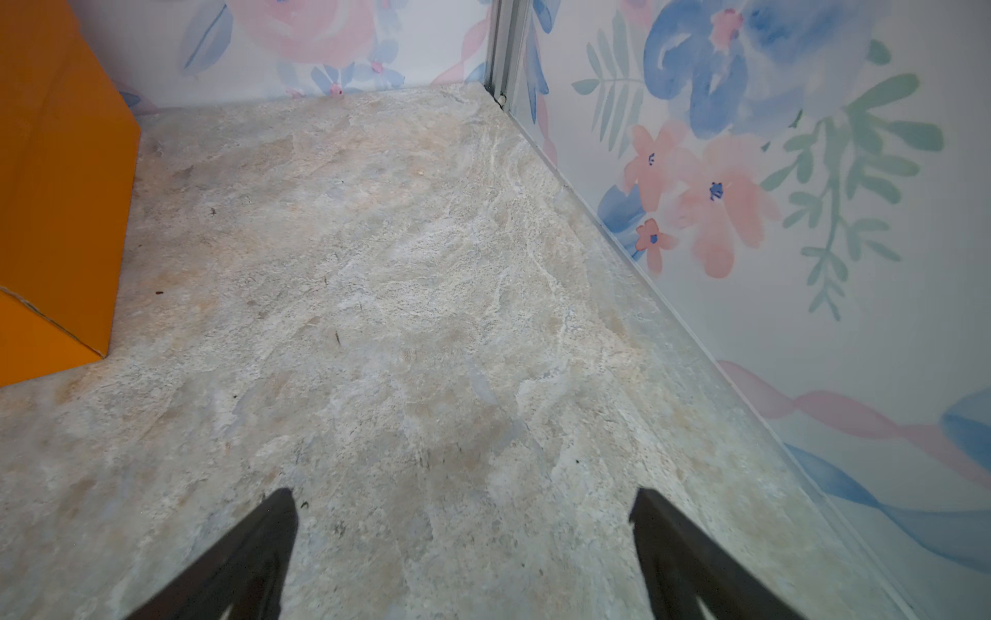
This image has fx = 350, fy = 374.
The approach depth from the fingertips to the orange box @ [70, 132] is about 0.189 m.
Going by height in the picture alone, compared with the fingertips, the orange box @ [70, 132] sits higher.
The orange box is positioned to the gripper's left.
